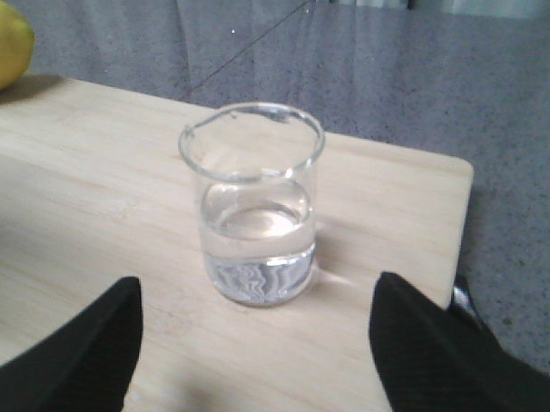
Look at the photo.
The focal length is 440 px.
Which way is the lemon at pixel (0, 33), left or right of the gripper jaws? Left
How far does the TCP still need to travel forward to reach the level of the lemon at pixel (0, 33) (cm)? 21.0 cm
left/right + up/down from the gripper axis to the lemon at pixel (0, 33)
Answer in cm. Left: 16.8 cm, then up: 6.1 cm
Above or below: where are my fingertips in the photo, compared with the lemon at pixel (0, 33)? Below
